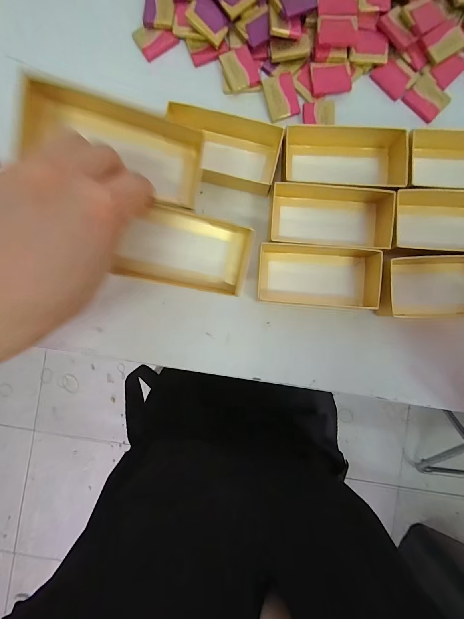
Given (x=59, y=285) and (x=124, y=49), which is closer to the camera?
(x=59, y=285)

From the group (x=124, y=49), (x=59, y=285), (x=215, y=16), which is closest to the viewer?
(x=59, y=285)

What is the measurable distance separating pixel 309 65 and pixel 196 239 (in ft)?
0.74

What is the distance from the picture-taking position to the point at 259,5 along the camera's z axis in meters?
0.28

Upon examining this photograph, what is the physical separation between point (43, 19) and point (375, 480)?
1.37 m

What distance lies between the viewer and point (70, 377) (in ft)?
3.33

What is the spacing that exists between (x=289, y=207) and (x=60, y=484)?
120.2 cm

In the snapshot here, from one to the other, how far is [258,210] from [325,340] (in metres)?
0.15

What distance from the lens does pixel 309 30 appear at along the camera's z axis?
283 millimetres

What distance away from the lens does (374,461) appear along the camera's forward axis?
100.2 centimetres

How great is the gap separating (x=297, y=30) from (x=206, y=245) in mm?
243

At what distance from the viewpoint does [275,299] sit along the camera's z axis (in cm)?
28.8

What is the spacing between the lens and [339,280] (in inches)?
11.43

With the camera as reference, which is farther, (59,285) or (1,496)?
(1,496)

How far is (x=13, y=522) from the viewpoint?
0.99 meters

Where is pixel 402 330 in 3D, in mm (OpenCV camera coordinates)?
(179, 23, 289)

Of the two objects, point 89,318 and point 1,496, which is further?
point 1,496

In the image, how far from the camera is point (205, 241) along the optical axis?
23.2 centimetres

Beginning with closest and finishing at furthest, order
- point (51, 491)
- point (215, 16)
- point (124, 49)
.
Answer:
point (215, 16)
point (124, 49)
point (51, 491)

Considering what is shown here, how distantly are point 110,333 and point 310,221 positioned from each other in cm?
24.2

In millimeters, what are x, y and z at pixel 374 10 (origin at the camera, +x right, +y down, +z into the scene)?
(142, -299, 274)

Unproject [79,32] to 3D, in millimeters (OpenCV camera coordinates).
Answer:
(-181, -329, 326)

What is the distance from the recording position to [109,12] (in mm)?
326
